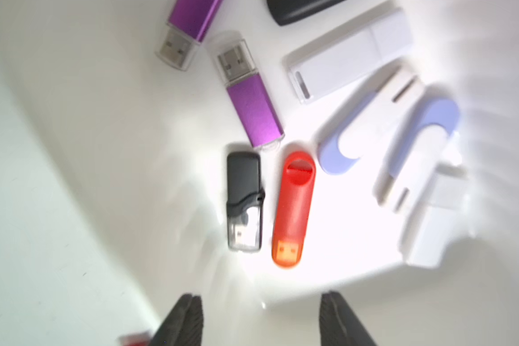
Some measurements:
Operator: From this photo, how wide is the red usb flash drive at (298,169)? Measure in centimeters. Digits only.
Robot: 1.7
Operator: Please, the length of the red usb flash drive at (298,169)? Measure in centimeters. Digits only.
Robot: 6.4
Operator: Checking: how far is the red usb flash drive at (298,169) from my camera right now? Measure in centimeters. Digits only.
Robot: 15.7
